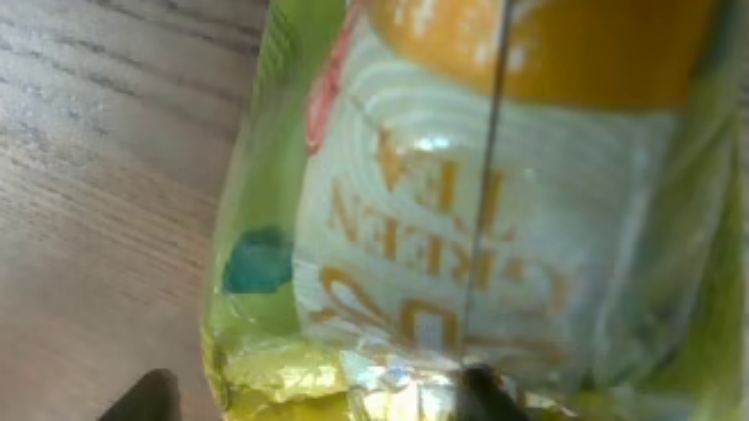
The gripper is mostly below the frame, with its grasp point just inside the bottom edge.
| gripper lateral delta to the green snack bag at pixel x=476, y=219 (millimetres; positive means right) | 16 |
